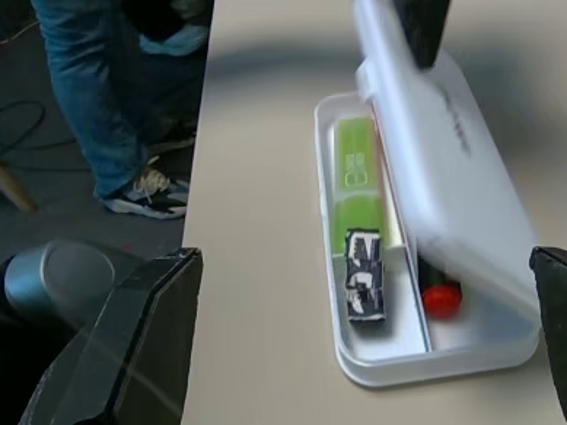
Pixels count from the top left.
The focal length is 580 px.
The scene depth at the point at [217, 21] is 0.48 m.
The scene depth at the point at [443, 189] is 0.19 m.
The range from the camera to the point at [403, 296] is 0.24 m.
Seen from the camera, the point at [344, 128] lies at a depth of 0.33 m.
Looking at the point at [507, 96] and the point at [435, 414], what sits nearer the lens is the point at [435, 414].
The estimated depth of the point at [519, 112] from the camera is 0.32 m.
